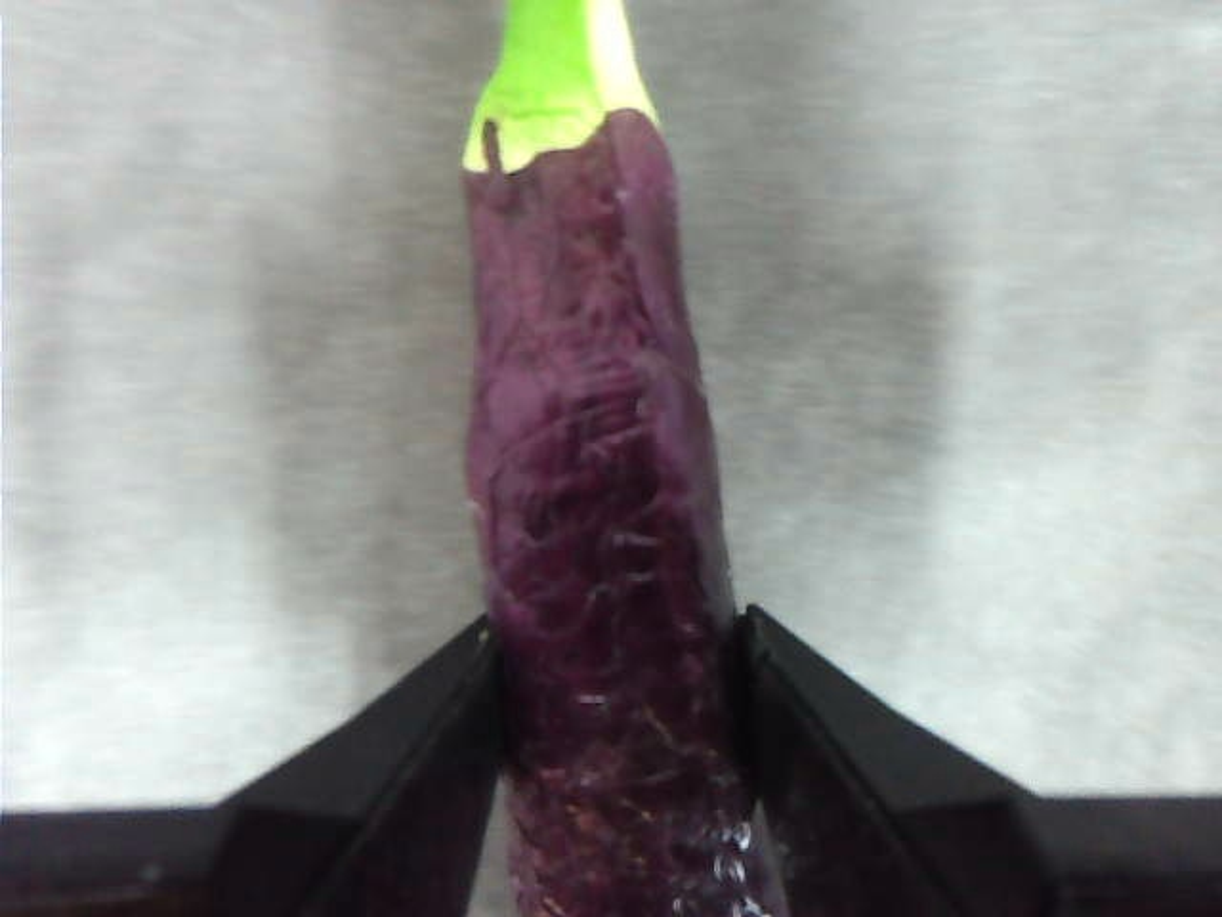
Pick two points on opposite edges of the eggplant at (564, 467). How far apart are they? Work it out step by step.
Actual size ~ 3.2 cm
Edge pixels: (468, 481), (714, 447)
Size in pixels = sqrt((714 - 468)**2 + (481 - 447)**2) = 248 px
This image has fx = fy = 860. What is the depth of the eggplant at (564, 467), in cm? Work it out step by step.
Depth = focal length * actual size / size in pixels = 860 * 3.2 / 248 = 11.1 cm
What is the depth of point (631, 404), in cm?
10.4
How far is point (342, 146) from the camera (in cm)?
13.4
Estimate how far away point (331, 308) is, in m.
0.137
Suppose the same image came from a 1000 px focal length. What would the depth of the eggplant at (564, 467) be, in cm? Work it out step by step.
Depth = focal length * actual size / size in pixels = 1000 * 3.2 / 248 = 12.9 cm
